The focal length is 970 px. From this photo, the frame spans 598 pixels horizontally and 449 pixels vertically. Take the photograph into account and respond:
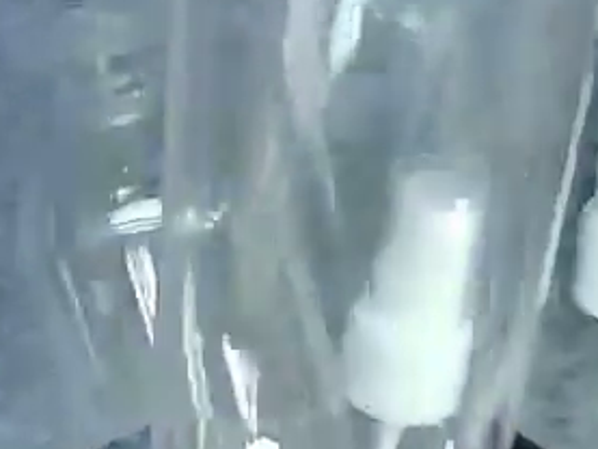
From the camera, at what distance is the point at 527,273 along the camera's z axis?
0.166m

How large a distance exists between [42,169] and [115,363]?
38 millimetres

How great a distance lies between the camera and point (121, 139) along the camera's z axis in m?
0.160

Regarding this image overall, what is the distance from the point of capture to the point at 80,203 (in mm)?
164

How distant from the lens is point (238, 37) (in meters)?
0.147

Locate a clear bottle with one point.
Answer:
[368,210]

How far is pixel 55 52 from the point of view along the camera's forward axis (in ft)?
0.507

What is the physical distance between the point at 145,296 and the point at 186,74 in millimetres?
39

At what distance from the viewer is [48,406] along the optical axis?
7.02 inches

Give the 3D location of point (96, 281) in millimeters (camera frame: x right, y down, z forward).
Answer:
(-35, 10, 168)

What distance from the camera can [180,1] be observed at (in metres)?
0.150

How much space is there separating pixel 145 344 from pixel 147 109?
0.041 meters

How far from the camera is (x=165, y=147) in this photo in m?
0.156

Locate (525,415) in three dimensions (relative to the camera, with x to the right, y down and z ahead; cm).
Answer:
(4.2, 3.6, 18.3)

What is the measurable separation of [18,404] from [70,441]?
0.012 metres
